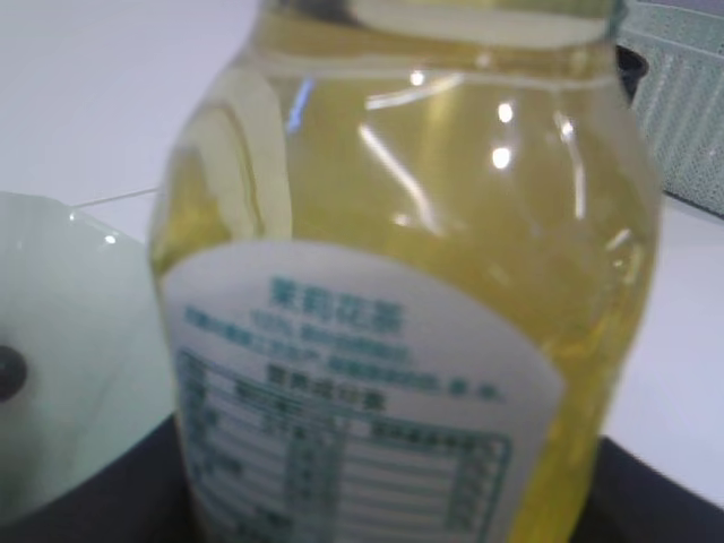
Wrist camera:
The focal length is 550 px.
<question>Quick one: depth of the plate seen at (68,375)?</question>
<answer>The camera is 170 millimetres from the plate seen at (68,375).</answer>
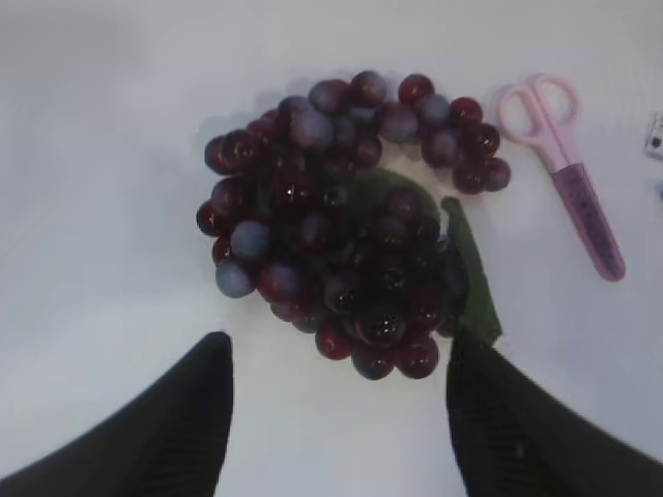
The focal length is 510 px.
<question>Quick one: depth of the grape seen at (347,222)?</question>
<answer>The camera is 222 millimetres from the grape seen at (347,222).</answer>
